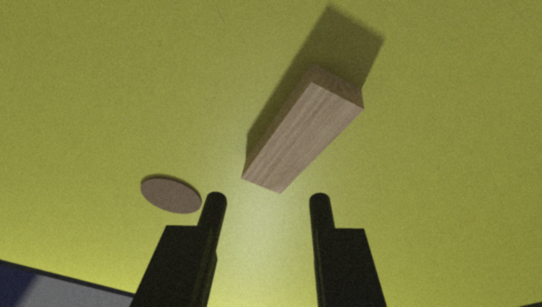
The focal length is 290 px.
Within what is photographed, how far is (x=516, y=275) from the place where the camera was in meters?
0.490

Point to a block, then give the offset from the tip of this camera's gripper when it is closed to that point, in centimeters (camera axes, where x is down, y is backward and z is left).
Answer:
(303,128), offset (-5.0, -9.8, -3.2)

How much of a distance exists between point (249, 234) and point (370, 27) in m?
0.384

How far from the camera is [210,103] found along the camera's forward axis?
0.992 ft

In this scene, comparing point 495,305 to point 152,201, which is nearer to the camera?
point 152,201

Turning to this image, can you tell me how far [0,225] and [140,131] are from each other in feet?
1.756

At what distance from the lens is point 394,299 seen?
2.120 feet

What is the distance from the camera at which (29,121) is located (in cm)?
36.1

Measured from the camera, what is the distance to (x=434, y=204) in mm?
377

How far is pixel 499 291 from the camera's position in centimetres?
54.7

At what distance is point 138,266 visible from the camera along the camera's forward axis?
0.703 meters

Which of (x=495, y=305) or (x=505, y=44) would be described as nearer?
(x=505, y=44)

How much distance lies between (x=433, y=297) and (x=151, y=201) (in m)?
0.587

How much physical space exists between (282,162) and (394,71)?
0.137 m

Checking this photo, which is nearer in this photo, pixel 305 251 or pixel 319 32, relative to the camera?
pixel 319 32

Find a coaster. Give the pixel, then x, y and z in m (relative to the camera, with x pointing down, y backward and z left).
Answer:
(171, 195), at (0.062, -0.437, 0.148)

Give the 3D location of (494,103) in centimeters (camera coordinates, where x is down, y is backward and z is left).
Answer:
(-4.4, -26.0, -19.8)

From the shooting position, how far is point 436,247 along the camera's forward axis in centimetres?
45.7

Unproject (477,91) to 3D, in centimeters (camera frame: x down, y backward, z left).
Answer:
(-5.3, -25.4, -17.8)
